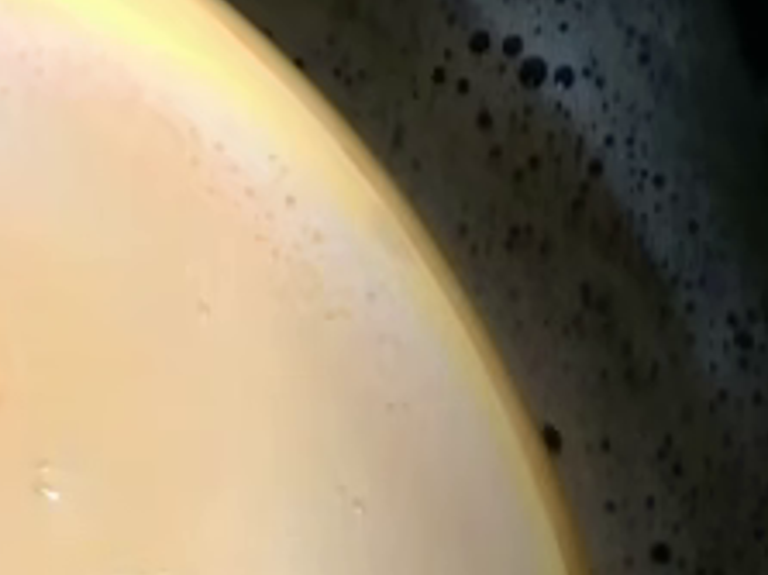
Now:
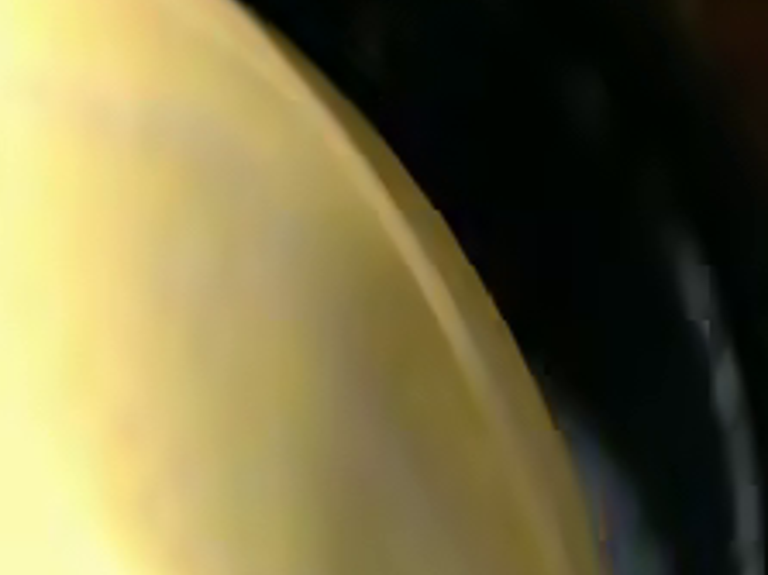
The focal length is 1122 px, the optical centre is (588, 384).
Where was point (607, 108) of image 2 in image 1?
out of view
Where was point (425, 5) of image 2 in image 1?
out of view
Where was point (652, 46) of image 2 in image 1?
out of view
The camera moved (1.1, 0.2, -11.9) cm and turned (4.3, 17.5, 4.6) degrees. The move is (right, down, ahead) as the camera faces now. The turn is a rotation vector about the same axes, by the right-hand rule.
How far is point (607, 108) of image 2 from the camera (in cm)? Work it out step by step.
Same point in image 1: out of view, so can't triangulate
Depth ≈ 22.1 cm
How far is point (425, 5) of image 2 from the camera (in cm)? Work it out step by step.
Same point in image 1: out of view, so can't triangulate
Depth ≈ 21.9 cm
